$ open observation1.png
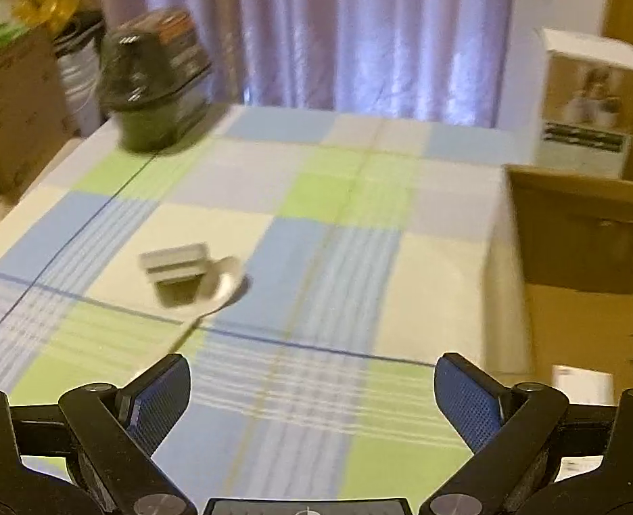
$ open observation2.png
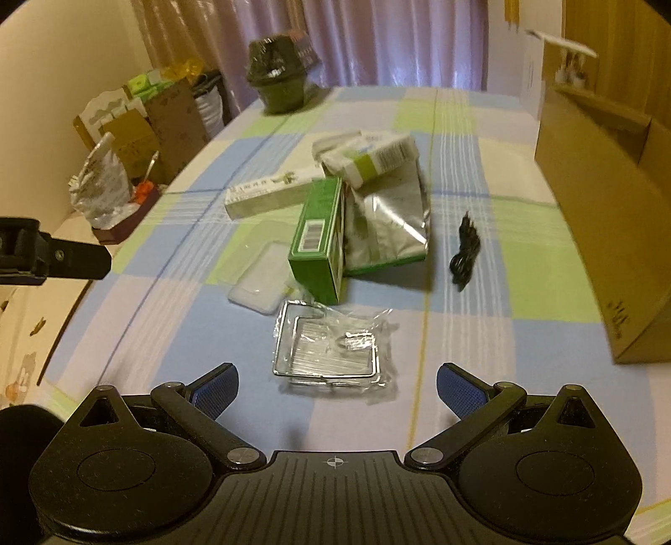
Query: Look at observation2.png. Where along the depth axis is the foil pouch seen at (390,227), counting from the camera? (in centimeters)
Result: 25.7 centimeters from the camera.
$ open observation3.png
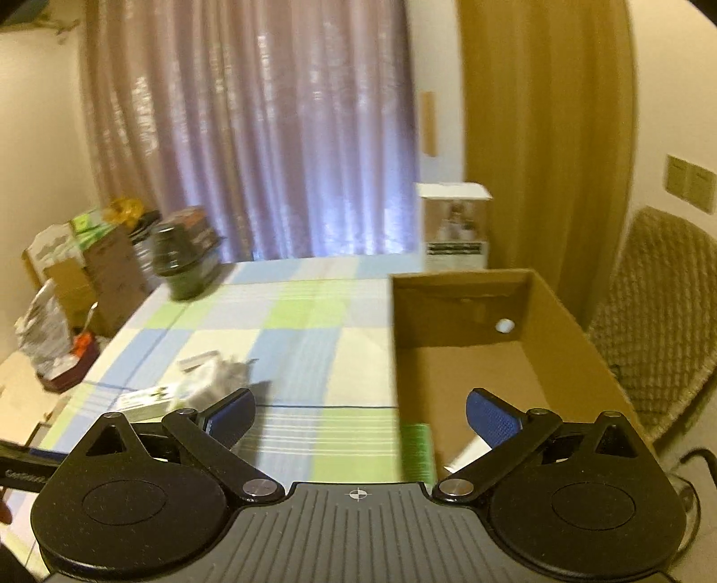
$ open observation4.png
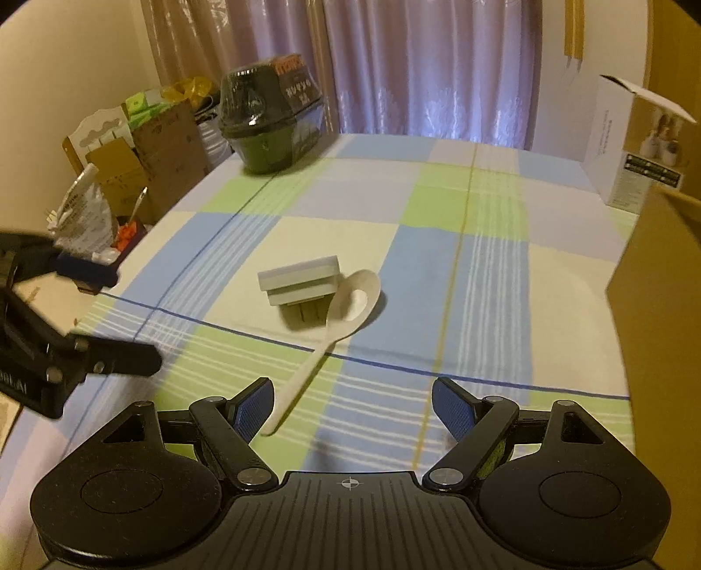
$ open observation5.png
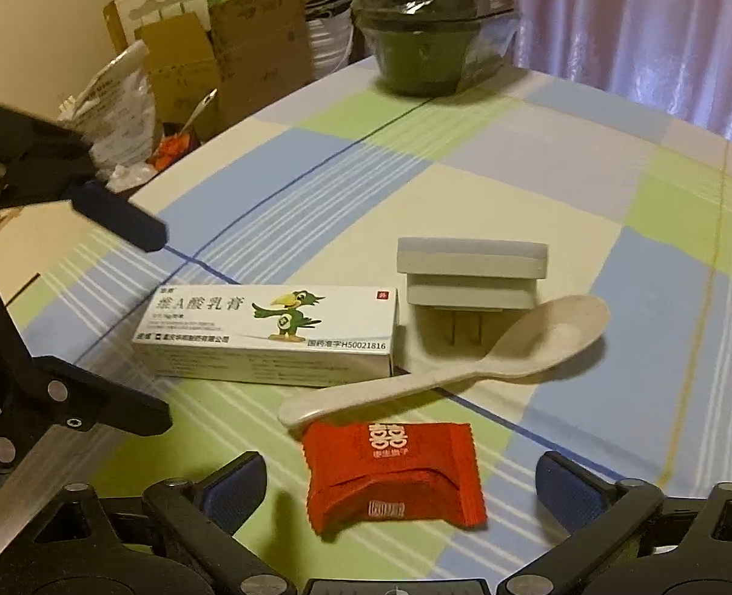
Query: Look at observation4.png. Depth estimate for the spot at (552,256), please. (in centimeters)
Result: The camera is 29.8 centimeters from the spot at (552,256).
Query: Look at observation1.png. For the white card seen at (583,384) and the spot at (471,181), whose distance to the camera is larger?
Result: My answer is the spot at (471,181).
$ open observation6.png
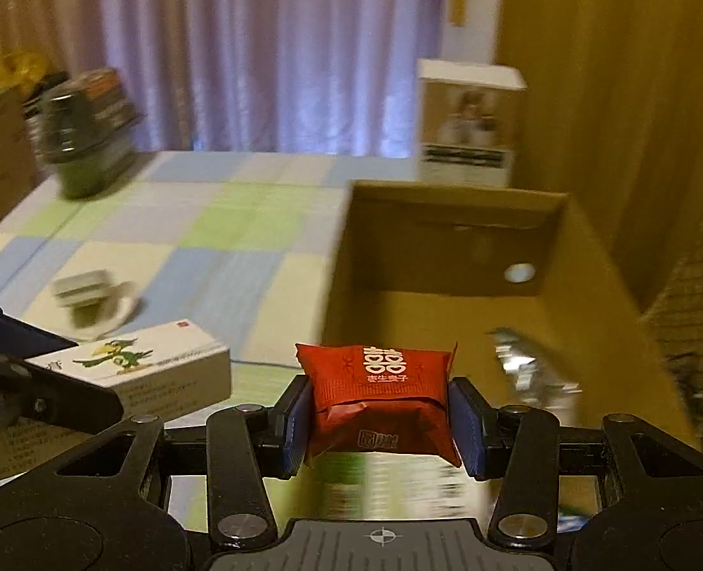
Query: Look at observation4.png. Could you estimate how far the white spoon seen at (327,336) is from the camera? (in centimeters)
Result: Depth: 26.4 centimeters.
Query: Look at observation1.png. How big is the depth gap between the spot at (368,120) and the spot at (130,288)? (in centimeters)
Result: Approximately 26.9 centimeters.
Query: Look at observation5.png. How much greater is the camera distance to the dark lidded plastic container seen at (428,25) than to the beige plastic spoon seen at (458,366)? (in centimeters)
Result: By about 15.4 centimeters.
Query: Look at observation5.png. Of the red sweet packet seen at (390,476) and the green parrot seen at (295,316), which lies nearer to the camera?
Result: The red sweet packet, I think.
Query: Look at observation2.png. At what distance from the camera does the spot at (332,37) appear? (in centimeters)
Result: 113.3 centimeters from the camera.
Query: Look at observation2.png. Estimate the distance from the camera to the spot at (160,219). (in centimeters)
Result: Its depth is about 40.5 centimeters.
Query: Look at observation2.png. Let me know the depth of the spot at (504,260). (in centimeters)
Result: I'd say 27.0 centimeters.
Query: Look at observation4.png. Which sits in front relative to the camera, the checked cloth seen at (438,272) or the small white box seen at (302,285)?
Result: the small white box
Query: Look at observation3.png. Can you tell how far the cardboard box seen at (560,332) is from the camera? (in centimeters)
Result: It's roughly 35.3 centimeters from the lens.
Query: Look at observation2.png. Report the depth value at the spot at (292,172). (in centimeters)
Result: Around 36.7 centimeters.
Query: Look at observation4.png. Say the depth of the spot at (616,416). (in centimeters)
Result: About 17.9 centimeters.
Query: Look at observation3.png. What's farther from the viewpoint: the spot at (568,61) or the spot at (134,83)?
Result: It would be the spot at (134,83).
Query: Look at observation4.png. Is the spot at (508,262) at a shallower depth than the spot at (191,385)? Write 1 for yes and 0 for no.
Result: 0
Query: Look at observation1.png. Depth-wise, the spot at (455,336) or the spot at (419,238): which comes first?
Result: The spot at (455,336) is the nearer one.
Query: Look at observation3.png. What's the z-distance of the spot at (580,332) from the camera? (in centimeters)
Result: It's roughly 30.4 centimeters from the lens.
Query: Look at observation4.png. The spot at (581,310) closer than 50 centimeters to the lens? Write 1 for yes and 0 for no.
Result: 1
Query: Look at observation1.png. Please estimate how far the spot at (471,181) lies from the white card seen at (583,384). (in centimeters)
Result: My estimate is 38.5 centimeters.
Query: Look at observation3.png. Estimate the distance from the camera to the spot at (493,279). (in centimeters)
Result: I'd say 43.6 centimeters.
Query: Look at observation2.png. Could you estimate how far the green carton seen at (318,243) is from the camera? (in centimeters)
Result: 23.4 centimeters, roughly.
